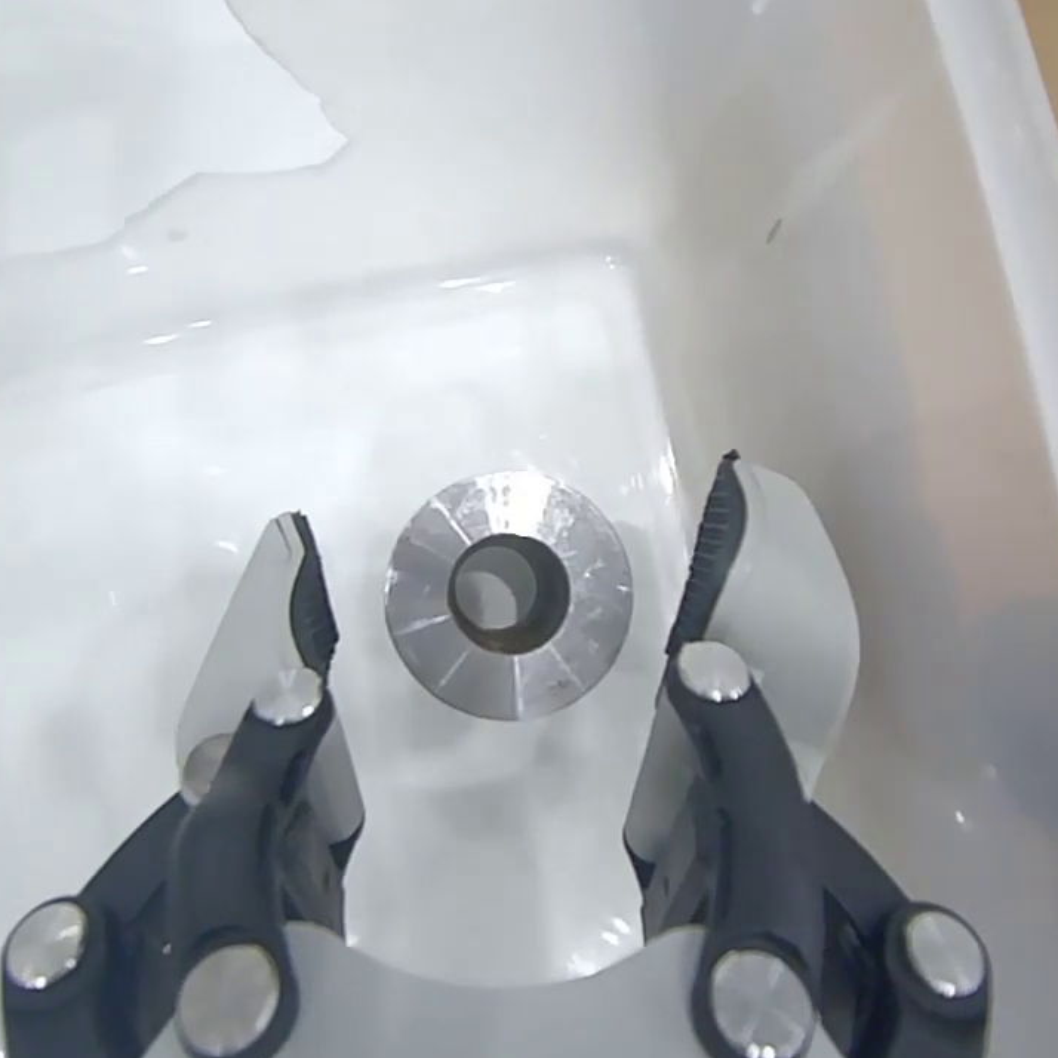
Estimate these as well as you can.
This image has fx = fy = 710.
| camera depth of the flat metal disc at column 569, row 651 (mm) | 107 |
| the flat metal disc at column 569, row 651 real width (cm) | 3.9 |
